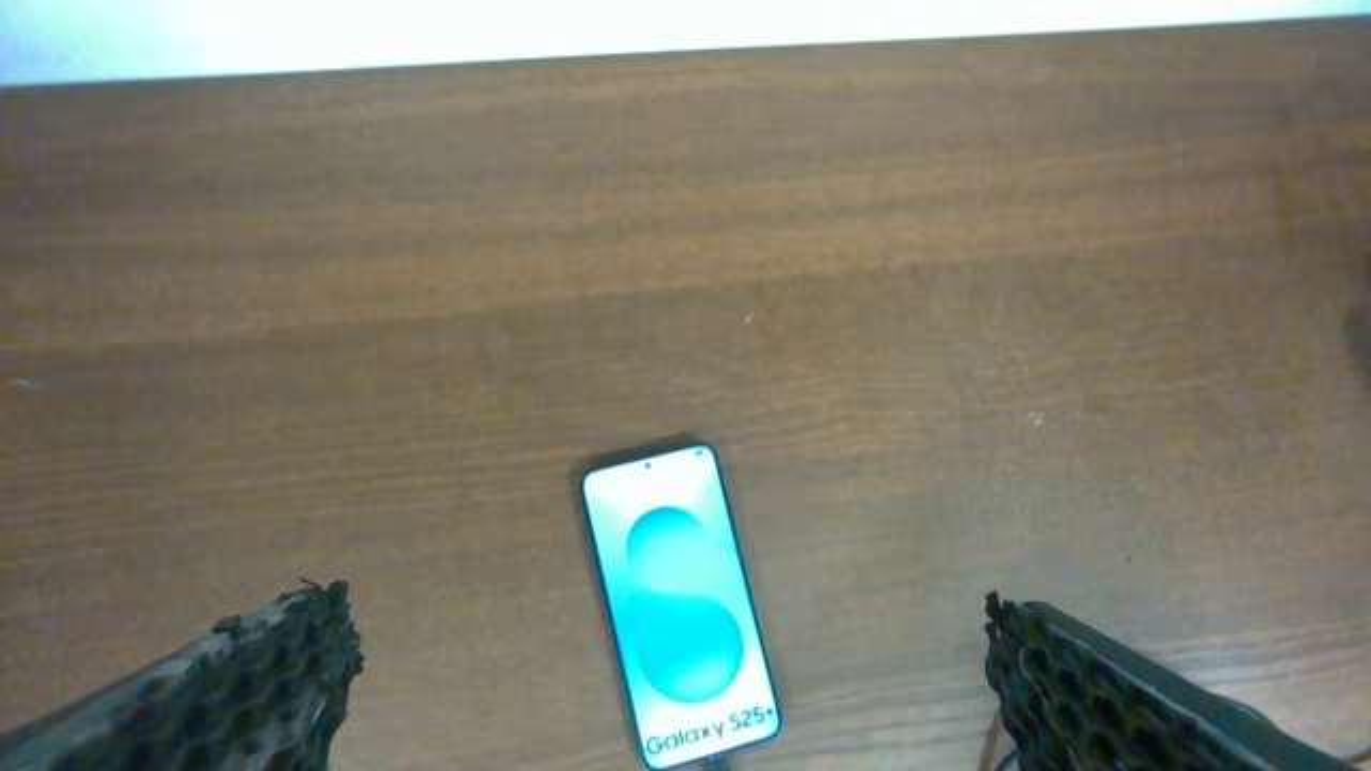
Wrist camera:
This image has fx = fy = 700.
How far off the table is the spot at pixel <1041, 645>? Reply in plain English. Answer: Measured up from the table, the spot at pixel <1041, 645> is at 0.300 m.
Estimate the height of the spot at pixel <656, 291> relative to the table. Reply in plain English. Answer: Measured up from the table, the spot at pixel <656, 291> is at 0.000 m.
